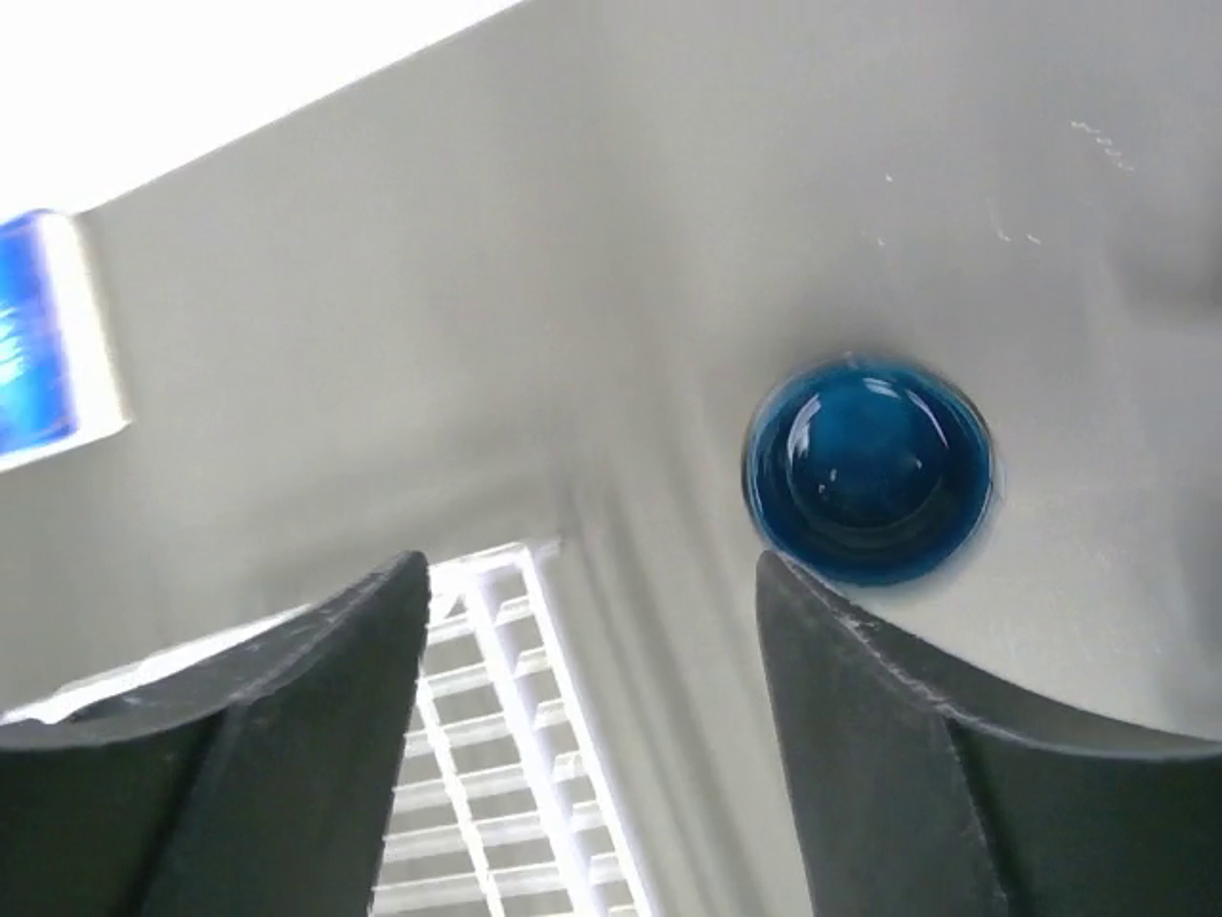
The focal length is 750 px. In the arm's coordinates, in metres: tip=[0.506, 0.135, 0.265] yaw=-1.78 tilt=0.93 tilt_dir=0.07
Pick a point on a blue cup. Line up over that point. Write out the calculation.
Blue cup: at (869, 469)
Going straight down, the gripper lands at: (761, 507)
Gap right in the image ≈ 0.051 m
Gap up in the image ≈ 0.019 m
Image right, in the arm's axes = (cos(yaw), sin(yaw)) = (cos(-1.78), sin(-1.78)) = (-0.208, -0.978)
Image up, in the arm's axes = (-sin(yaw), cos(yaw)) = (0.978, -0.208)
Move = gap right × image right + gap up × image up = 0.051 × (-0.208, -0.978) + 0.019 × (0.978, -0.208) = (0.008, -0.054) m
Target = tip + move = (0.506, 0.135) + (0.008, -0.054) = (0.514, 0.081) m
Distance to move = √(0.008² + (-0.054)²) = 0.055 m
Lined up to begin with (within 0.02 m)? 0.055 ≥ 0.02, so no
